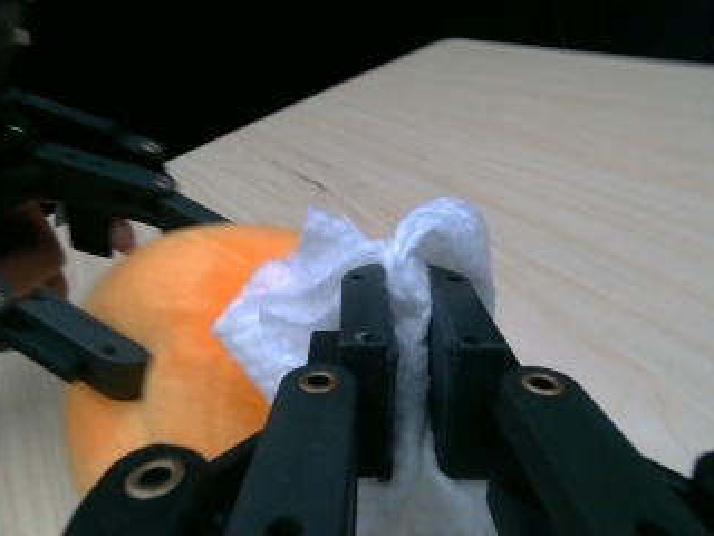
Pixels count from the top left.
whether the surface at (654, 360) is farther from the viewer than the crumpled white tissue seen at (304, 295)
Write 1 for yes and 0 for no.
1
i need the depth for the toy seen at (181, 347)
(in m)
Approximately 0.115 metres.
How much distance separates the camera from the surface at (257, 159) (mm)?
Close to 461 millimetres.
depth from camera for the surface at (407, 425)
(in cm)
8.5 centimetres or so.
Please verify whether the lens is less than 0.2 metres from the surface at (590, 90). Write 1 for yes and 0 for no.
0
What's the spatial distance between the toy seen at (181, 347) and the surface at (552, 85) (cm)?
I'd say 46.0 centimetres.
